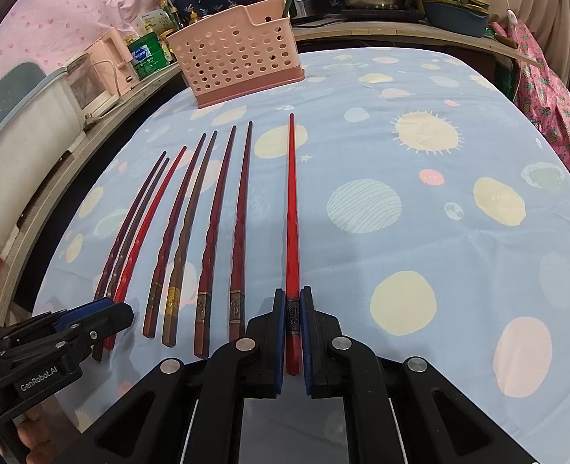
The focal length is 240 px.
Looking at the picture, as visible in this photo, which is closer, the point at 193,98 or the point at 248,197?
the point at 248,197

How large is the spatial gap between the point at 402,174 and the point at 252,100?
9.65 inches

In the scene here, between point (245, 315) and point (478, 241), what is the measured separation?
0.485ft

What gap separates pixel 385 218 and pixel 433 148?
0.090m

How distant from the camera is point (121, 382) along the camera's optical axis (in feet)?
0.401

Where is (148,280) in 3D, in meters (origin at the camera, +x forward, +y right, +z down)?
(0.170, -0.108, 0.037)

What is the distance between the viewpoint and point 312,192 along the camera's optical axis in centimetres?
17.4

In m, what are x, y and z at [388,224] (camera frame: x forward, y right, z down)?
(0.141, 0.064, -0.005)

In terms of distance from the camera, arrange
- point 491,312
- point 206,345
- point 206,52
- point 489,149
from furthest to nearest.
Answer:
1. point 206,52
2. point 489,149
3. point 206,345
4. point 491,312

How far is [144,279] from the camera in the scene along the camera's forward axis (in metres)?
0.172

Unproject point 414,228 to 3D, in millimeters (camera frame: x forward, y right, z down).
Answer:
(134, 79, -2)

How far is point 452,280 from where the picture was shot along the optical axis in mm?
109

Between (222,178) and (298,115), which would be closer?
(222,178)

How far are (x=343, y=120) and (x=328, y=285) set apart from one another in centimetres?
17.0

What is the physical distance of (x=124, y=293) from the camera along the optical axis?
0.551ft

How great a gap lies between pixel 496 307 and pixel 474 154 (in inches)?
5.20

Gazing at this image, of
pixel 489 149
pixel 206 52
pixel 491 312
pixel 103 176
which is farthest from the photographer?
pixel 103 176

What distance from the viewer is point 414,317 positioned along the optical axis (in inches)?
4.16

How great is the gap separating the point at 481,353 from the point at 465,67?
471 millimetres

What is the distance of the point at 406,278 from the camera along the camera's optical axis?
0.119 metres

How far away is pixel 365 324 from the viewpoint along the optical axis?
0.112 m

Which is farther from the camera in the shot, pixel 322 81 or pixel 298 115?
pixel 322 81

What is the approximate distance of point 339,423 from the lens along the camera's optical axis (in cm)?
8.6
